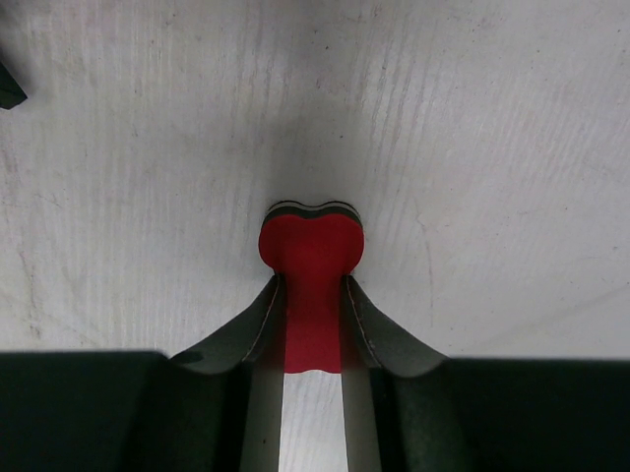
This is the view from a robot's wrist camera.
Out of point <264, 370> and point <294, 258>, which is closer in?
point <264, 370>
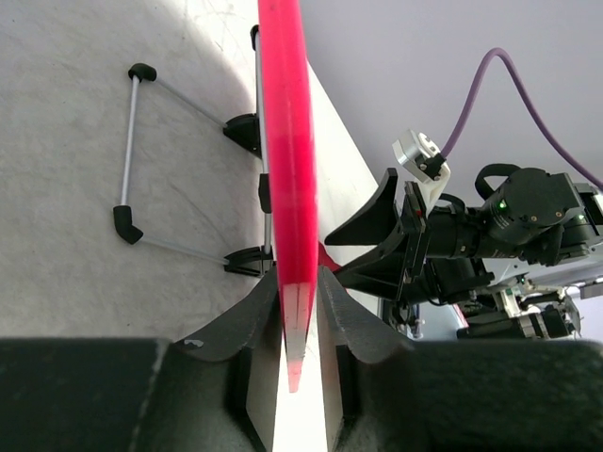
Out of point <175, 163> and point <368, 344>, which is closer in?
point <368, 344>
